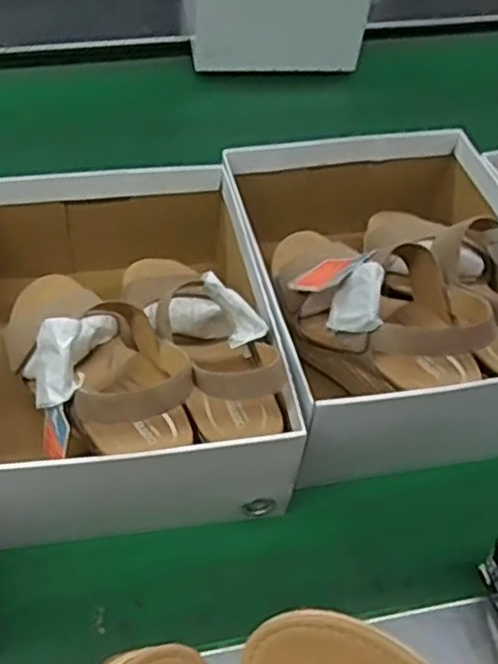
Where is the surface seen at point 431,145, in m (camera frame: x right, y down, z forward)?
(0.173, -0.175, 0.736)

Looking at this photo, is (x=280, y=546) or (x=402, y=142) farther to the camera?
(x=402, y=142)

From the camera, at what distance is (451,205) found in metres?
0.751

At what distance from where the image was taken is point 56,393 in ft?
1.558

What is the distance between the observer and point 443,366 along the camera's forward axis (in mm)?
562

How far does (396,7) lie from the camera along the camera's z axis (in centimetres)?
119.1

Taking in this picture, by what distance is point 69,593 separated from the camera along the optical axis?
0.485 meters

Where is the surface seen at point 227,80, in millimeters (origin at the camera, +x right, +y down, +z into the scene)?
(-31, -330, 1005)

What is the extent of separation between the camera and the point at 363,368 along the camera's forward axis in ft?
1.900

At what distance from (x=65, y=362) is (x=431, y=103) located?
0.732 m

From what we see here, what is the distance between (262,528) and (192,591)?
71mm

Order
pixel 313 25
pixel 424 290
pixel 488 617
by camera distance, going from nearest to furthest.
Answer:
pixel 488 617 → pixel 424 290 → pixel 313 25

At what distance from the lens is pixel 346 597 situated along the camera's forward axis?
50.5cm

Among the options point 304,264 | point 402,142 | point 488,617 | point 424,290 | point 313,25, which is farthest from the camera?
point 313,25

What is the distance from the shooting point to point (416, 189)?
29.57 inches

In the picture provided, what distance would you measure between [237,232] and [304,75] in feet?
1.515

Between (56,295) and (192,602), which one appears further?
(56,295)

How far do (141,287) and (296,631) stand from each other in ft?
1.225

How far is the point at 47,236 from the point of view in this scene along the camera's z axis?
2.210 feet

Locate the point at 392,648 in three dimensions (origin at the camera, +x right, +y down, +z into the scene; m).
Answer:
(0.059, 0.130, 0.290)

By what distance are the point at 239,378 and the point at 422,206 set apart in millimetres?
369

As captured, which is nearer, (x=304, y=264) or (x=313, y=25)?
(x=304, y=264)

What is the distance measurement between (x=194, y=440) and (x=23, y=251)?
30.0 centimetres
